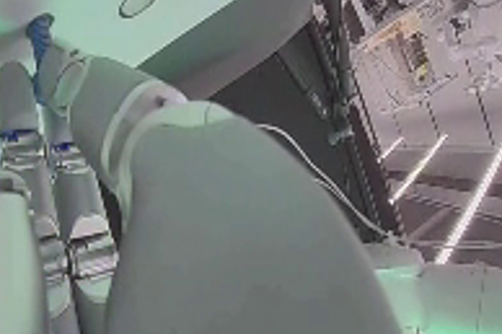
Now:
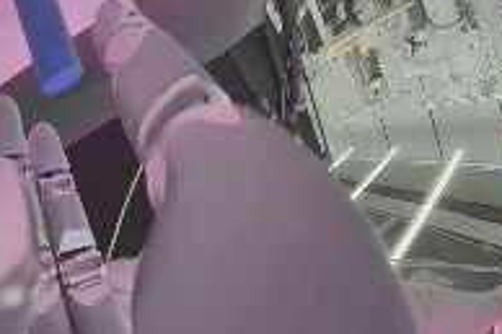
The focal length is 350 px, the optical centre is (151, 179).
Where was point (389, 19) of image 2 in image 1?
[431, 2]
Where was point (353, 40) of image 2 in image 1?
[395, 26]
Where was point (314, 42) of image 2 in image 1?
[355, 32]
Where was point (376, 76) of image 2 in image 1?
[421, 62]
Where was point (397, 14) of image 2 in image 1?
out of view
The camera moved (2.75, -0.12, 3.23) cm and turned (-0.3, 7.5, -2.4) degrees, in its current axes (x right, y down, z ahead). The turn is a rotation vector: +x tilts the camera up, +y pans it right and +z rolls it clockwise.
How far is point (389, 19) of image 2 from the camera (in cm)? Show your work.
Same point in image 1: (431, 2)
Lens distortion: too large to triangulate
Depth by eye ~ 286.3 cm
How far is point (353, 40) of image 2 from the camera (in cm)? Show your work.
Same point in image 1: (395, 26)
Lens distortion: too large to triangulate
Depth by eye ~ 299.6 cm
